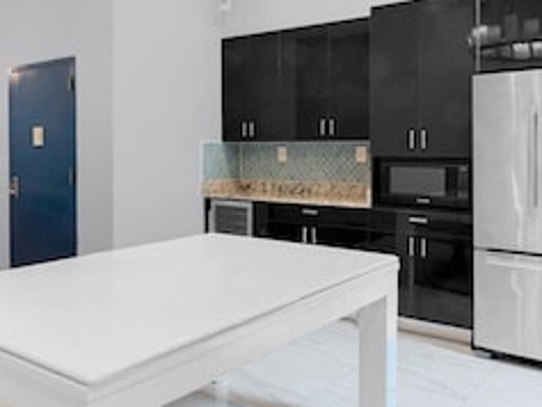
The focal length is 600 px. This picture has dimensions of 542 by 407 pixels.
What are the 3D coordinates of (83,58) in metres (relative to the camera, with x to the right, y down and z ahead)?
(-1.44, -1.12, 4.34)

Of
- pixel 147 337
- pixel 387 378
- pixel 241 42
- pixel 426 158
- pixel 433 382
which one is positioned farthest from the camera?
pixel 241 42

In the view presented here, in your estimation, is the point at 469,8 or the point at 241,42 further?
the point at 241,42

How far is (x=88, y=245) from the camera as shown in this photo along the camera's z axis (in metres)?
4.42

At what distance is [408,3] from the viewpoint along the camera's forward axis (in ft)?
14.1

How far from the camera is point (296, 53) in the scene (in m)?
4.90

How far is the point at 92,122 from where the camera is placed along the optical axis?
433 centimetres

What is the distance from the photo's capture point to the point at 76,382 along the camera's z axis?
4.09ft

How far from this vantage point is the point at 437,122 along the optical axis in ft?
13.9

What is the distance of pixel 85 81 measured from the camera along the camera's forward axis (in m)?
4.34

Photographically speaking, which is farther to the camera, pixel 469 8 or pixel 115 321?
pixel 469 8

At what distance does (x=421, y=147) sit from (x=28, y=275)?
2958mm

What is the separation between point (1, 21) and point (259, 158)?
2635 millimetres

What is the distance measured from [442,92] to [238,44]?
5.77 feet

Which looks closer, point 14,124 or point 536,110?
point 536,110

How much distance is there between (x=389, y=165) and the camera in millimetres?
4486

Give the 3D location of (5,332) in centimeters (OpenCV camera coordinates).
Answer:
(-68, 33, 145)

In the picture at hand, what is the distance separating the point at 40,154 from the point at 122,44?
1.21 metres

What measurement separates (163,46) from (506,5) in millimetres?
2290

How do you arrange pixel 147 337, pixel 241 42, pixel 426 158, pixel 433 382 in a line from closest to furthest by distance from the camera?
pixel 147 337 → pixel 433 382 → pixel 426 158 → pixel 241 42

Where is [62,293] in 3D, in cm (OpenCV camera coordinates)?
(-68, 29, 186)

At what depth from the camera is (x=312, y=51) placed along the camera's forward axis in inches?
190

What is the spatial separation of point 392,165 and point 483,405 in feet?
5.50
